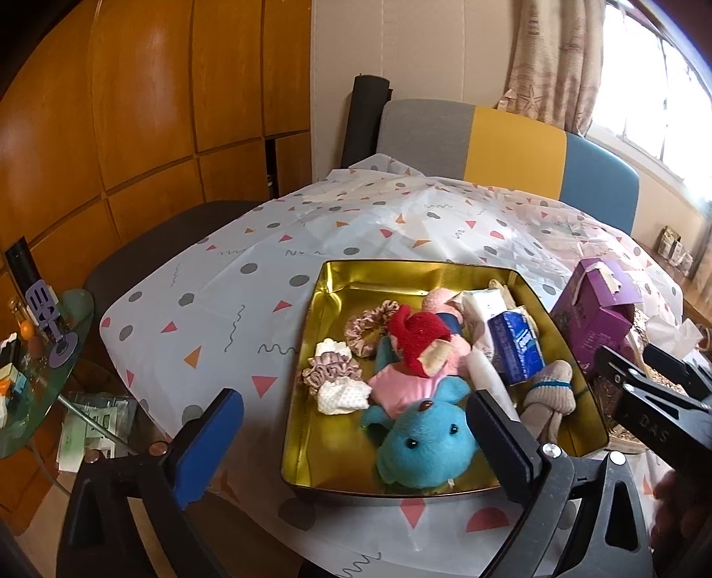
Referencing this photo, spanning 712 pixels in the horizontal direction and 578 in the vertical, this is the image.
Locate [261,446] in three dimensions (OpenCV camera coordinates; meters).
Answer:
(-0.083, 0.123, 0.216)

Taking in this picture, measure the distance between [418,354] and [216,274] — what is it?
376mm

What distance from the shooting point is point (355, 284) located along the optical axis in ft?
1.26

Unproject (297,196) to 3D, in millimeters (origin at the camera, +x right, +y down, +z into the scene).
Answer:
(-169, -346, 767)

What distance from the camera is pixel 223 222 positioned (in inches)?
25.20

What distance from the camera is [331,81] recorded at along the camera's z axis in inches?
42.96

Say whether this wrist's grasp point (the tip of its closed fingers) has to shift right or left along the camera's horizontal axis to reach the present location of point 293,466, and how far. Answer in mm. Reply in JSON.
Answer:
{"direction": "left", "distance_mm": 46}

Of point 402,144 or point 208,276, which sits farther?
point 402,144

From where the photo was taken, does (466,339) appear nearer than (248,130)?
Yes

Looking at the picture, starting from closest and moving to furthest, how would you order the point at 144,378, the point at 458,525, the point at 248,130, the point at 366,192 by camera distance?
the point at 458,525 < the point at 144,378 < the point at 366,192 < the point at 248,130

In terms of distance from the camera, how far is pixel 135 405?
1.742 feet

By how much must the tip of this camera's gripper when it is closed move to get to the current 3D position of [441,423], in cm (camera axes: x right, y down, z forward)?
(5.9, 4.2, 3.6)

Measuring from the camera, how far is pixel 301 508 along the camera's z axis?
17.4 cm

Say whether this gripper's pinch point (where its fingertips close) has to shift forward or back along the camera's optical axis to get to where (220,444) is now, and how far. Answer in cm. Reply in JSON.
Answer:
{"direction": "back", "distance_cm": 4.6}

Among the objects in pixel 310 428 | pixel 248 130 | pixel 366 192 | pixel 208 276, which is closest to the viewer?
pixel 310 428

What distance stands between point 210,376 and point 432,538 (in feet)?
0.90

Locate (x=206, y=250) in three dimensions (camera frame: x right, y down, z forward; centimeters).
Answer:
(-31.3, -12.8, 51.0)

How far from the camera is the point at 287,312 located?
1.172 feet

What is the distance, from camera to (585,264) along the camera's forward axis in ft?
0.79

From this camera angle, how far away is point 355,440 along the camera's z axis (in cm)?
22.3

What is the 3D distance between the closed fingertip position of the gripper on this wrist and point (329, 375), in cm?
10.2

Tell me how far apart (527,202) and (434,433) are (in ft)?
3.12

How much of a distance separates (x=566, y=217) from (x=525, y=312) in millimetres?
721

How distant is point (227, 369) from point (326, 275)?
0.17 m

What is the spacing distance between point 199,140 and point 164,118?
18.7cm

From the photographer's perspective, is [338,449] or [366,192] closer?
[338,449]

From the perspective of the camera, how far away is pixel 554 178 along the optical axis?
72.4 cm
